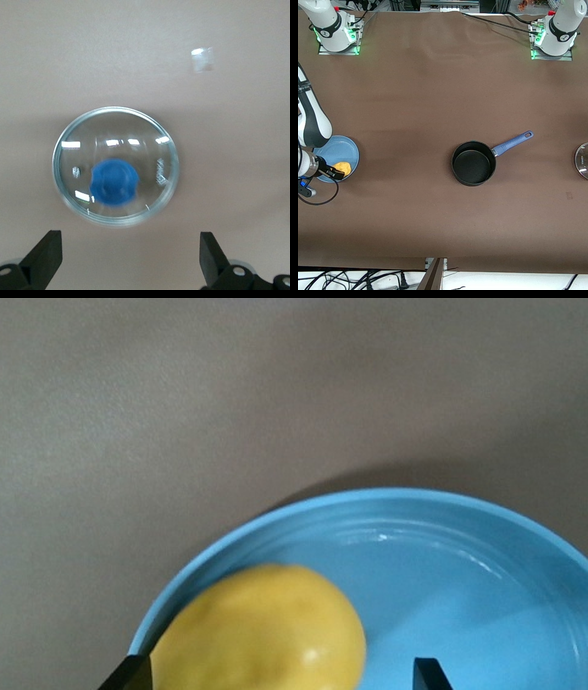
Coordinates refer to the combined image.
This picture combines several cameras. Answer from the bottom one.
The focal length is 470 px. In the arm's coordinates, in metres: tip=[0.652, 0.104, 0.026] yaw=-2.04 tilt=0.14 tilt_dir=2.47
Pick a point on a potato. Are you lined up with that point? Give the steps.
Potato: pixel (256, 673)
Spot straight below the gripper: (287, 670)
Offset right in the image: about -0.008 m
Offset up in the image: about 0.013 m
Image right, in the arm's axes = (cos(yaw), sin(yaw)) = (cos(-2.04), sin(-2.04)) = (-0.452, -0.892)
Image up, in the arm's axes = (-sin(yaw), cos(yaw)) = (0.892, -0.452)
Move = offset right * image right + offset up * image up = -0.008 * (-0.452, -0.892) + 0.013 * (0.892, -0.452) = (0.015, 0.001) m
Goal = tip + move = (0.652, 0.104) + (0.015, 0.001) = (0.667, 0.105) m
Length of the move = sqrt(0.015^2 + 0.001^2) = 0.015 m
Lined up (within 0.02 m)? 0.015 < 0.02, so yes
